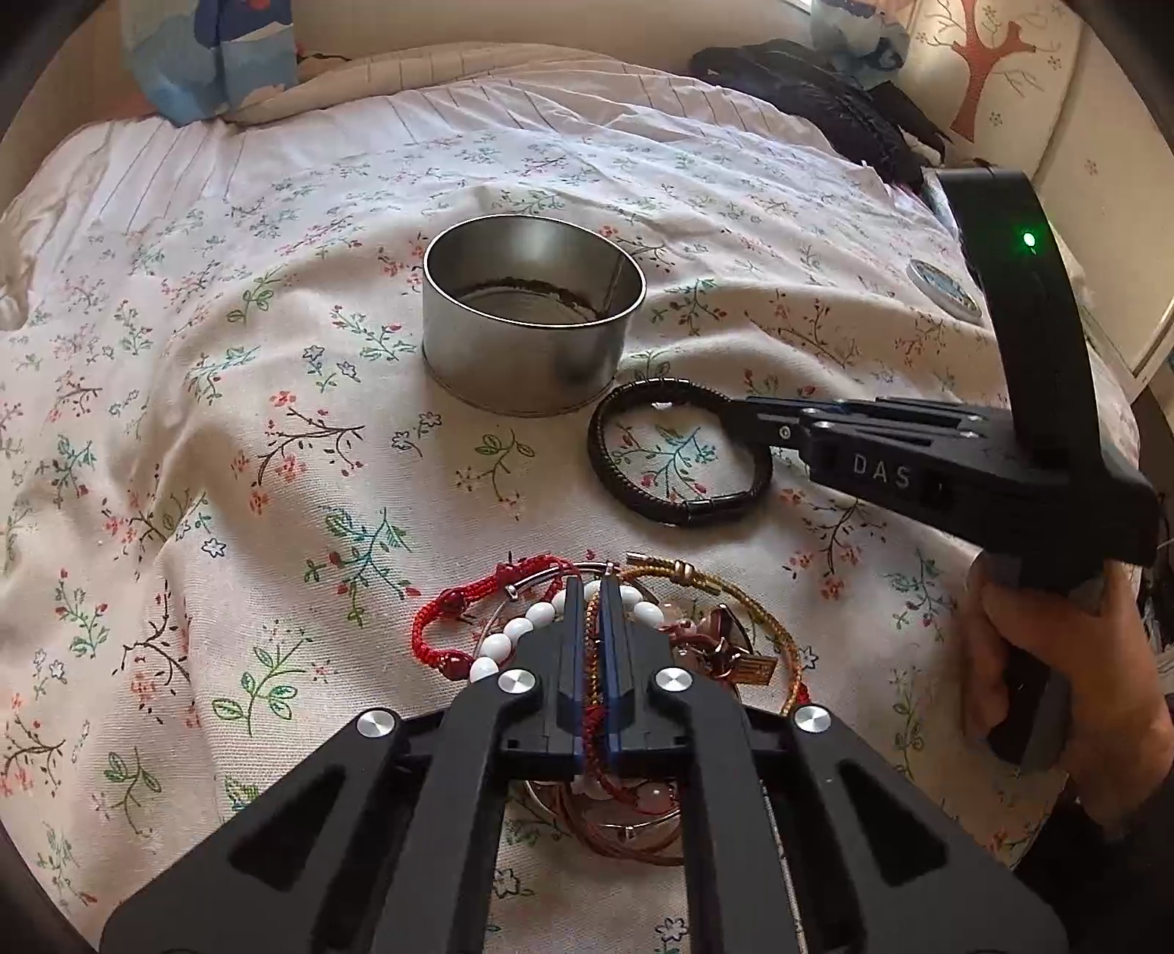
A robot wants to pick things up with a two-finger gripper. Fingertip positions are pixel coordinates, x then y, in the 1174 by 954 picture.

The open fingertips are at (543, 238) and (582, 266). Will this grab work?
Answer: No

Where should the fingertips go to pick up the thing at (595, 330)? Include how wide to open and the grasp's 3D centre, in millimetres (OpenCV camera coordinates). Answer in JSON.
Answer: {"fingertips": [[599, 299], [660, 305]], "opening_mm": 30, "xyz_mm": [22, -83, 202]}

